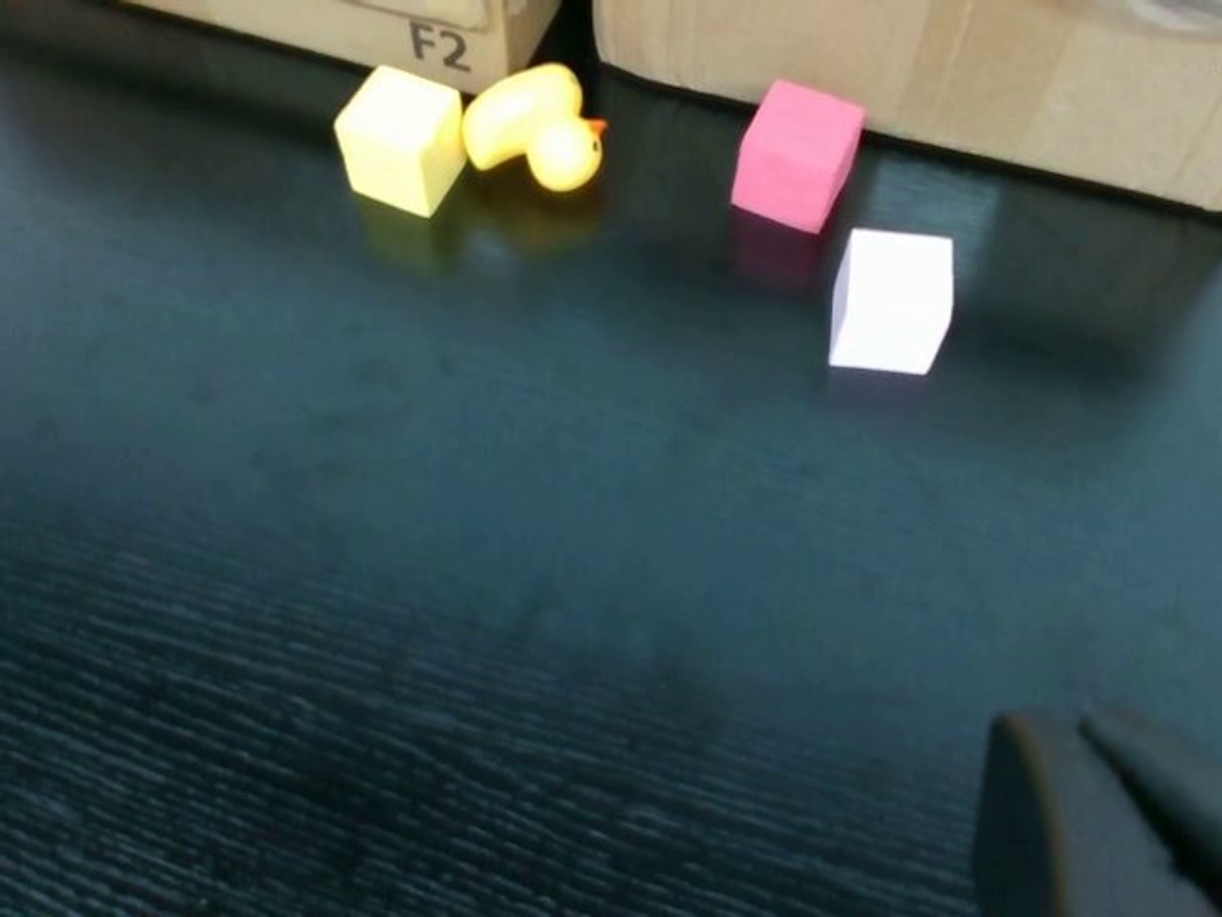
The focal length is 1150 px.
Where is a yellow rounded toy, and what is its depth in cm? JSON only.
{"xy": [527, 115], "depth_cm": 45.8}
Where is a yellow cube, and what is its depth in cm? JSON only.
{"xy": [401, 125], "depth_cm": 44.4}
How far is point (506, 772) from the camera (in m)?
0.361
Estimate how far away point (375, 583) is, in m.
0.389
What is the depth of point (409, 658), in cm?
37.7
